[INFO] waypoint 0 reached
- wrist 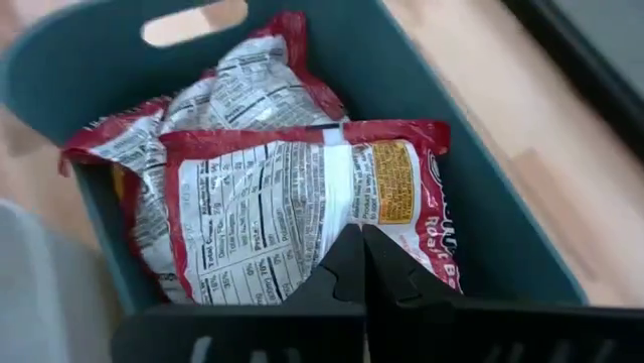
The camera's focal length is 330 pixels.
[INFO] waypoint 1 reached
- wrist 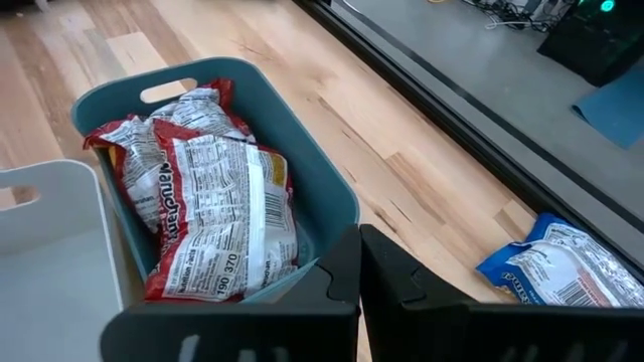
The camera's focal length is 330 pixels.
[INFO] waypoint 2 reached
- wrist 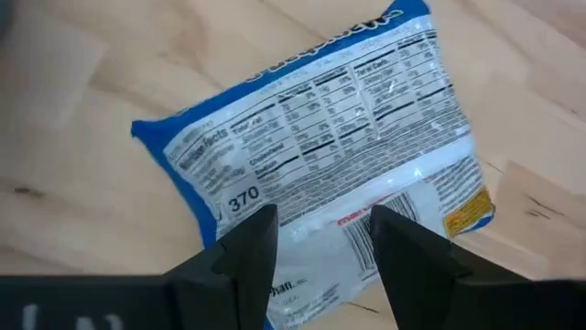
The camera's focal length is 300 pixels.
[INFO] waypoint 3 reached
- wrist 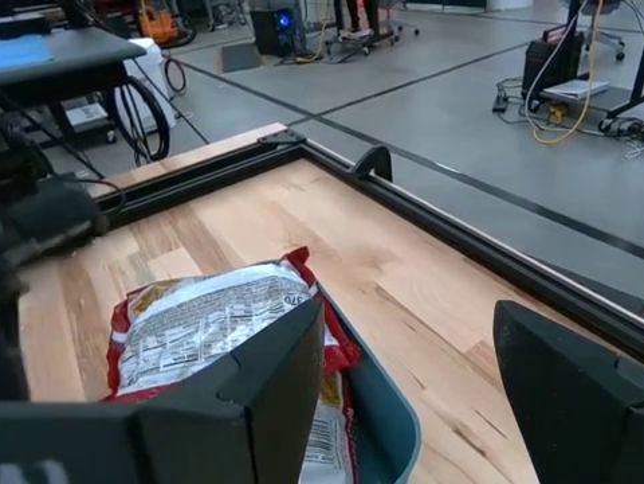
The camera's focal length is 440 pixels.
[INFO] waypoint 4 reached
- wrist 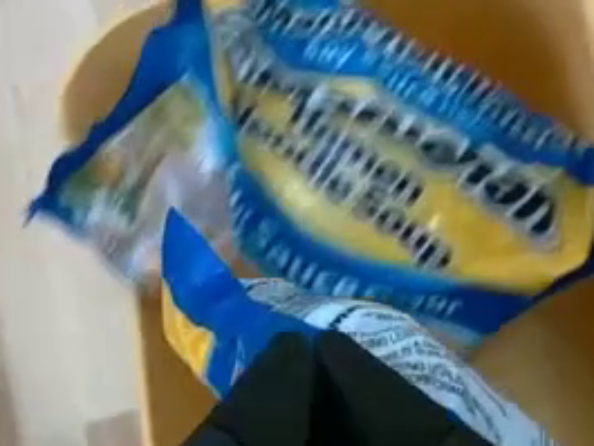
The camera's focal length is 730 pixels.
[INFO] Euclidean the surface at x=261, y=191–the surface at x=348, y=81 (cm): 3.1
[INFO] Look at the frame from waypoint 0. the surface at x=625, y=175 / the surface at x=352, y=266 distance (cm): 24.2
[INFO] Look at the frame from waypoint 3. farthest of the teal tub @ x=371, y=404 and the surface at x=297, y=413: teal tub @ x=371, y=404
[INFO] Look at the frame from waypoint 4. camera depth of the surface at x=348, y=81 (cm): 16.4
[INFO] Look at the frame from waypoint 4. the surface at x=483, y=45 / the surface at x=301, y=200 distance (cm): 7.9
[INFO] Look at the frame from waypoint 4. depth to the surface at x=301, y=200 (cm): 16.9
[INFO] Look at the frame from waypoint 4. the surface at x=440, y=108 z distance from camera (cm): 16.3
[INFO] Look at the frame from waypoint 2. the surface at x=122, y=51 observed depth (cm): 13.7
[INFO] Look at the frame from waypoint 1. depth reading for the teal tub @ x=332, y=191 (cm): 24.9
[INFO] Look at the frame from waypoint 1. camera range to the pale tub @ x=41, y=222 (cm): 23.5
